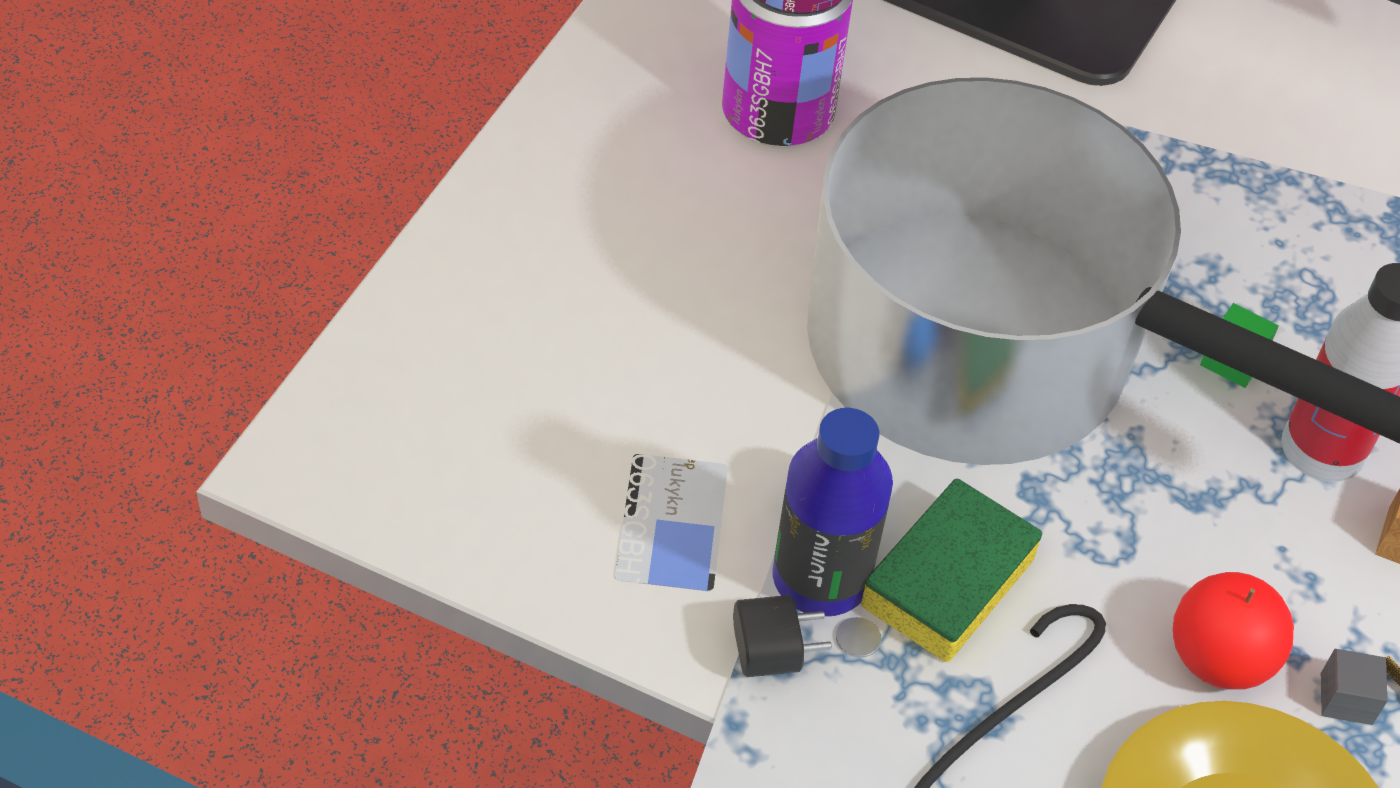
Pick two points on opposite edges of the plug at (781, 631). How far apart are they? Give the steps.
Real size ≈ 4.0 cm
Edges: (778, 596), (786, 672)
Size in pixels = √((786 − 778)² + (672 − 596)²) = 76 px
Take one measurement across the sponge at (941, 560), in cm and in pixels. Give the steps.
Real size ≈ 6.1 cm
Edges: (907, 532), (995, 604)
Size in pixels = √((995 − 907)² + (604 − 532)²) = 114 px
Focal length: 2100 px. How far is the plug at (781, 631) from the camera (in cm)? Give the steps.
Depth = focal length × real size ÷ size in pixels = 2100 × 4.0 ÷ 76 = 110.5 cm
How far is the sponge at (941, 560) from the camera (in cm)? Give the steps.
Depth = focal length × real size ÷ size in pixels = 2100 × 6.1 ÷ 114 = 112.4 cm
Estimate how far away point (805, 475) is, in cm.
106.2
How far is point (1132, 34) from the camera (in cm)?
142.3
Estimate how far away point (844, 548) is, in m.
1.079
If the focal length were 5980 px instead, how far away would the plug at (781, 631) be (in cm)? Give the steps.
Depth = focal length × real size ÷ size in pixels = 5980 × 4.0 ÷ 76 = 314.7 cm
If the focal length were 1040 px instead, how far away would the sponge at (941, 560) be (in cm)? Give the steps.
Depth = focal length × real size ÷ size in pixels = 1040 × 6.1 ÷ 114 = 55.6 cm
